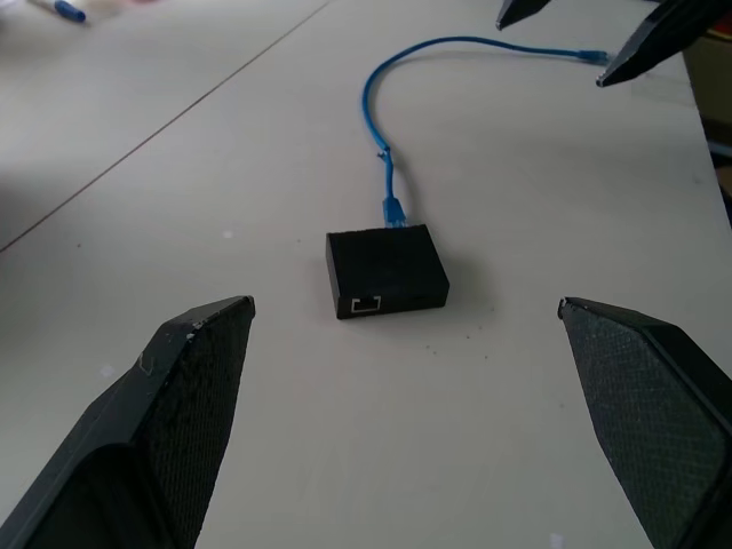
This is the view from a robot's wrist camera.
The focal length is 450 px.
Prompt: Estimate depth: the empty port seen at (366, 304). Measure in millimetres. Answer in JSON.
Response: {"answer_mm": 222}

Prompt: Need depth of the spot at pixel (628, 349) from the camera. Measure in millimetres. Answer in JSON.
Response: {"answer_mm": 76}

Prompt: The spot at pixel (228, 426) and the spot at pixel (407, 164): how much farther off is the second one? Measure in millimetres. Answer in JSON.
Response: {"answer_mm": 232}

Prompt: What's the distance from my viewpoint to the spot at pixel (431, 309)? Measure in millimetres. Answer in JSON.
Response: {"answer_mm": 234}

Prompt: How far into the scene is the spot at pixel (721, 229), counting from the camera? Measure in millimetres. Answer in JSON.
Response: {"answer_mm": 301}

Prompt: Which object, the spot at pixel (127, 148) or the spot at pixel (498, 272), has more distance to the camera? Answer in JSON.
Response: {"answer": "spot at pixel (127, 148)"}

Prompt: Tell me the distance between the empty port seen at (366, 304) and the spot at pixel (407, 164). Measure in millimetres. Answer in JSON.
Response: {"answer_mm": 134}

